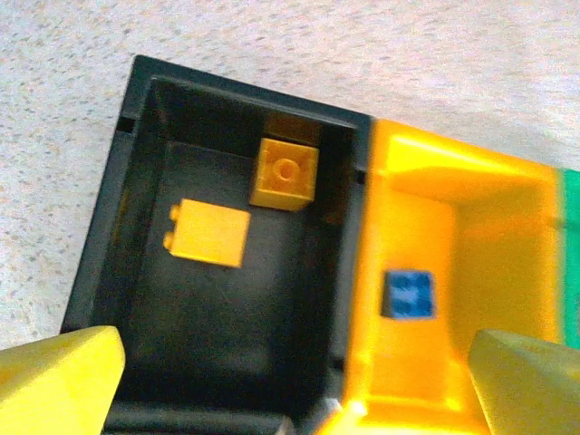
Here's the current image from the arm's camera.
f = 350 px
1. dist the black bin at column 190, row 317 to the surface at column 507, row 255, in cm? A rough figure will do. Just the number.
20
2. How far off is the yellow bin at column 494, row 227 from whoever took this picture, in cm? A rough figure will do. Just the number.
24
3. what depth is the surface at column 303, row 96 at
Give it in cm. A rough figure will do. Just the number.
26
4. Looking at this photo, what's the depth of the black bin at column 190, row 317, in cm? A rough figure will do. Just the number.
22
5. how far apart the surface at column 508, row 137 and the yellow bin at column 494, row 227
Give it in cm. A rough figure will do. Just the number.
11
6. How far does the surface at column 379, row 324 lie from the point of view of this shot, in cm? A rough figure will do. Just the number.
24
7. Of the two, the surface at column 508, row 137 and the surface at column 130, row 412, which is closest to the camera?
surface at column 130, row 412
8. Give me the direct distance from the surface at column 379, row 324 to the surface at column 129, row 33. Give it in cm. A rough figure will do. Just the number.
26
